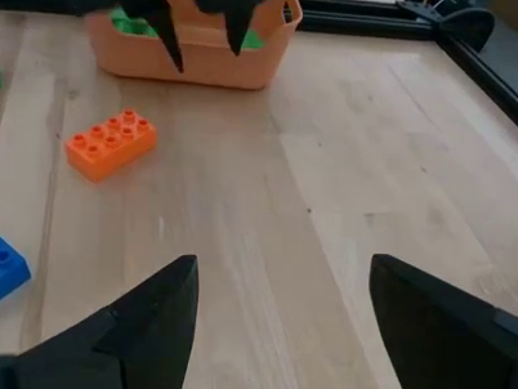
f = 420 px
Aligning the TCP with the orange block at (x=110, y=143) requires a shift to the left.
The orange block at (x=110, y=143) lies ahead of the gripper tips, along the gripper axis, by 0.208 meters.
